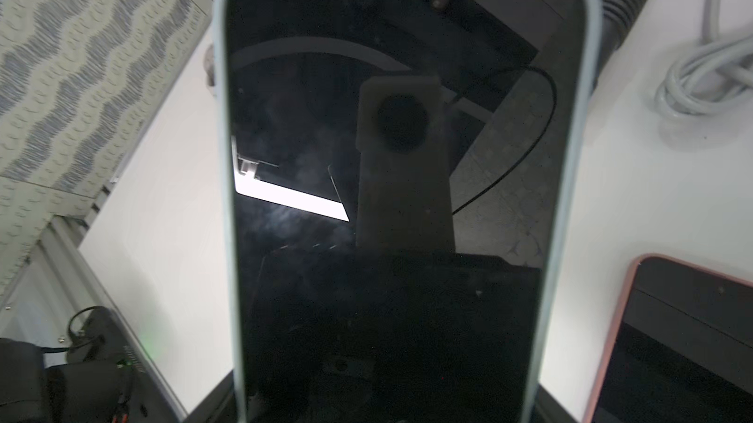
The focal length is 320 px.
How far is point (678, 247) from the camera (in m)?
0.214
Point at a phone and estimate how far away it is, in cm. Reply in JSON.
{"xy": [404, 54], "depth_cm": 6.2}
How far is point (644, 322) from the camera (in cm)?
20.2
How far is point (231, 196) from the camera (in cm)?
7.0
